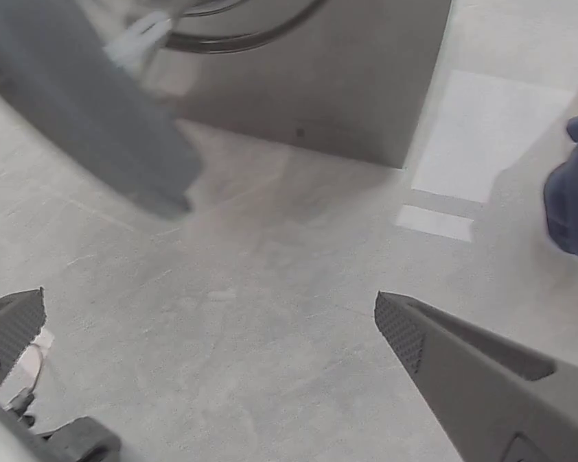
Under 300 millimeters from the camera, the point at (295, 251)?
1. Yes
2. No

2

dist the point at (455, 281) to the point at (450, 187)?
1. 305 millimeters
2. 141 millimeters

2

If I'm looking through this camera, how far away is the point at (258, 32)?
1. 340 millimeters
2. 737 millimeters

1

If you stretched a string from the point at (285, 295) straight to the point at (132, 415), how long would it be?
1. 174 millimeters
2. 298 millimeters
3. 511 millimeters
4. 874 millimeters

2

